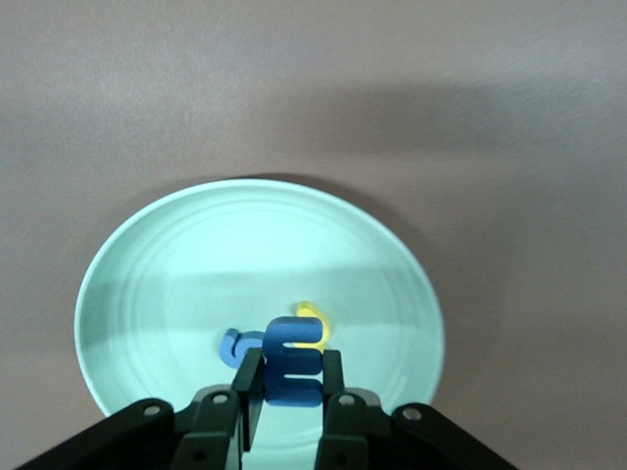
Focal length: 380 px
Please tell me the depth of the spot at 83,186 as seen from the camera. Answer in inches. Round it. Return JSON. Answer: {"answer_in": 8}
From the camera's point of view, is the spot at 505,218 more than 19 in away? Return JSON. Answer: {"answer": false}
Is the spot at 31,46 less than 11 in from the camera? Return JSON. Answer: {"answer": true}
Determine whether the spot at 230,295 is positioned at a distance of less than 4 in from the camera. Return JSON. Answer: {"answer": false}
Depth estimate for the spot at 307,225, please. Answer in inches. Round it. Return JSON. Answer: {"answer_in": 8}
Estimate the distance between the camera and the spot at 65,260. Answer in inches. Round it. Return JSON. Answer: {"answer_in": 9}
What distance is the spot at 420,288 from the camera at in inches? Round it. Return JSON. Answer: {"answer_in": 8}
